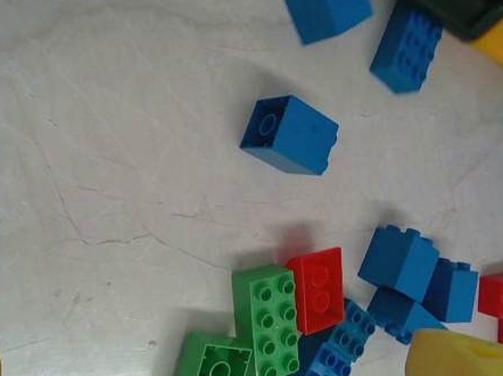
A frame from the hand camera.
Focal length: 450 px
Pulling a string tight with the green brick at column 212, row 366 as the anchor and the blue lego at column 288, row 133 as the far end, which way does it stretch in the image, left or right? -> right
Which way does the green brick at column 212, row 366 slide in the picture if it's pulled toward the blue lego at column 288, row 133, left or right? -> right
